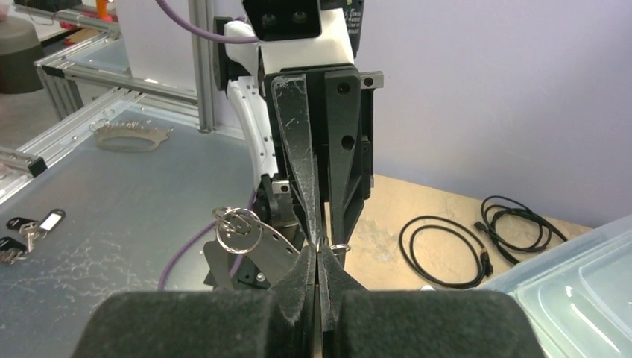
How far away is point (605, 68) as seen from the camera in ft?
1.837

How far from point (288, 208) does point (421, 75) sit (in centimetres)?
38.5

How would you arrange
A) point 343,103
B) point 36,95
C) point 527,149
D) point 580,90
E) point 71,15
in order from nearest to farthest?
1. point 343,103
2. point 580,90
3. point 527,149
4. point 71,15
5. point 36,95

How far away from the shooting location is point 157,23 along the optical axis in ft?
2.636

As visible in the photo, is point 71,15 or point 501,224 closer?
point 501,224

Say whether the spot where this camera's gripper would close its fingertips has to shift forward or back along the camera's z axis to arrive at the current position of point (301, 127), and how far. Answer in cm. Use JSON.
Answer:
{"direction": "forward", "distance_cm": 4.5}

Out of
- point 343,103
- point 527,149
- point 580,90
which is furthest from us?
point 527,149

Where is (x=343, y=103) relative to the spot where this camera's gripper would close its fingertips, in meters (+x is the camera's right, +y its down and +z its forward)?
(0.015, -0.073, 0.043)

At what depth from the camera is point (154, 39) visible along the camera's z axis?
0.835 metres

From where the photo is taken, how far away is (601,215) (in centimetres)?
74.0

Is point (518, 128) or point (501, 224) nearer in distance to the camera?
point (518, 128)

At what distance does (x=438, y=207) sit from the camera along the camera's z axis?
0.715 metres

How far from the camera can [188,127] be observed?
77.2cm

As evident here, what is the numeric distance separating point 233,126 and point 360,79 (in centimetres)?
64.9

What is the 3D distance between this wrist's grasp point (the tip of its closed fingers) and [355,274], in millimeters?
434

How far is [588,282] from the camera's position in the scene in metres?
0.345

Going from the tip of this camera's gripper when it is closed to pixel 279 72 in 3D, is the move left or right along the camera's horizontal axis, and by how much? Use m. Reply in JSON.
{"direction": "left", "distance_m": 0.024}

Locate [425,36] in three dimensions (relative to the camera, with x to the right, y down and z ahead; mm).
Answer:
(188, -267, 588)

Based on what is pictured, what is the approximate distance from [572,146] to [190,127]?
0.840 m

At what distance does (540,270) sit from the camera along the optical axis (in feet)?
1.170

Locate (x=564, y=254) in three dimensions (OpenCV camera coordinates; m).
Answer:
(0.287, 0.084, 0.378)

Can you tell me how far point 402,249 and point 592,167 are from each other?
453 mm

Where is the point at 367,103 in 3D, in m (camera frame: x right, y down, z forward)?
(0.030, -0.053, 0.216)

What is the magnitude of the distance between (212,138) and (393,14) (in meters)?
0.469

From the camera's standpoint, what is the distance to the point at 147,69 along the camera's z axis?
0.911 m

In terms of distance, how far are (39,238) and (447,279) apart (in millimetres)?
680

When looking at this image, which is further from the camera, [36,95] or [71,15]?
[36,95]
